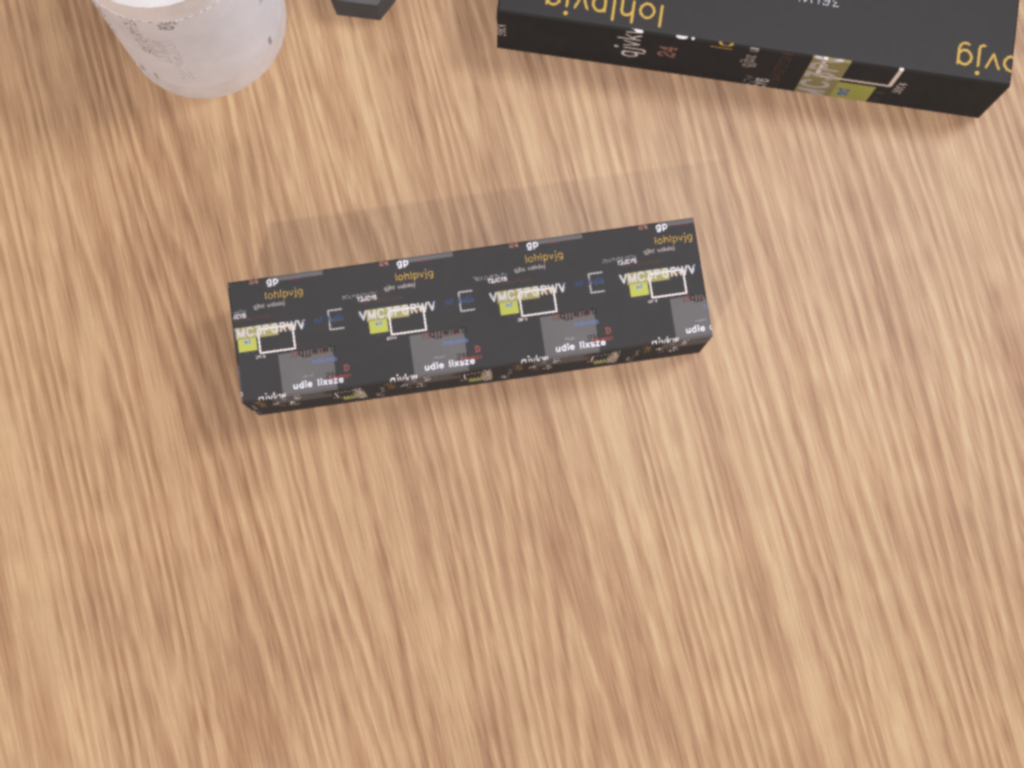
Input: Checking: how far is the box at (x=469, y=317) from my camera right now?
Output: Approx. 58.2 centimeters.
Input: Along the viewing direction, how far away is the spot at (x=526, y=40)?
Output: Approx. 62.6 centimeters.
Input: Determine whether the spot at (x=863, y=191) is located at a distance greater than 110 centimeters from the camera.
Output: No.
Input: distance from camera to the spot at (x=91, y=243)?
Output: Approx. 62.9 centimeters.
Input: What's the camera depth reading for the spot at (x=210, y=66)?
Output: Approx. 60.3 centimeters.
